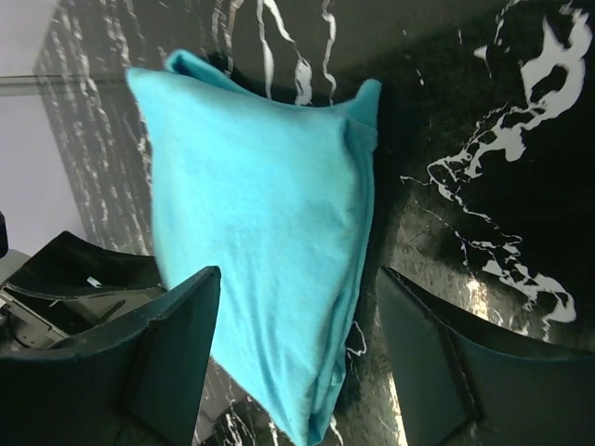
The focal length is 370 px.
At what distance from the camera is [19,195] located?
73.2 centimetres

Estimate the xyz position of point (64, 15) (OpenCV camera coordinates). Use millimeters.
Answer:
(-288, -257, 438)

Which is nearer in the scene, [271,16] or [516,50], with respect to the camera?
[516,50]

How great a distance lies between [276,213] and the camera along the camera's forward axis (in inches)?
7.43

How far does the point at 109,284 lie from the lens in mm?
361

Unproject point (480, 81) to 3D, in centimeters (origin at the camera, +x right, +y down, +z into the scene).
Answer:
(5.9, -4.8, 11.9)

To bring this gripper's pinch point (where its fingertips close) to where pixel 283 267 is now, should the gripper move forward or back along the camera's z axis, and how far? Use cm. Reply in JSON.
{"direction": "forward", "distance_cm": 4.5}

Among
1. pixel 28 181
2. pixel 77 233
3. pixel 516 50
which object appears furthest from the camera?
pixel 77 233

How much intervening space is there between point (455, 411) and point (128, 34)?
366mm

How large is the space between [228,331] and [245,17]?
0.196m

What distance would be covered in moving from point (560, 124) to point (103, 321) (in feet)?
1.126

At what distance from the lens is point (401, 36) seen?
0.135m

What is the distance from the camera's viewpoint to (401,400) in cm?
11.4

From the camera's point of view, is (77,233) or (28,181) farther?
(77,233)

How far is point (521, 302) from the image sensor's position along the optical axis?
13.0 centimetres

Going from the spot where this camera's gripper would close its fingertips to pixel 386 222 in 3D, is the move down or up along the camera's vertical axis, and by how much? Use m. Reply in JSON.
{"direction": "up", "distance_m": 0.021}

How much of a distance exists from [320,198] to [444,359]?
0.311ft

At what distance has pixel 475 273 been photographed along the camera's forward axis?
0.140m

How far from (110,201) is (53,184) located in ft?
1.136

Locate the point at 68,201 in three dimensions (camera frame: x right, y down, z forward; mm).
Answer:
(-509, -57, 788)

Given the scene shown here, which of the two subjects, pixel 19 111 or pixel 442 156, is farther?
pixel 19 111

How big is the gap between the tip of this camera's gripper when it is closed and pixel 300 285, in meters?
0.039

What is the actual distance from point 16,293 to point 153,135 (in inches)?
6.57

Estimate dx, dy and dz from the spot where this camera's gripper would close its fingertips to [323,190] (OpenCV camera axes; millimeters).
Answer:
(11, -35, 9)

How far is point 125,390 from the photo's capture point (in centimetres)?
6.9

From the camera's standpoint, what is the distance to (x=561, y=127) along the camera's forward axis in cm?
10.6

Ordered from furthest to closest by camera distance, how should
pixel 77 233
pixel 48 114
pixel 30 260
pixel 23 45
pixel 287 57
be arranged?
pixel 77 233 → pixel 48 114 → pixel 23 45 → pixel 30 260 → pixel 287 57
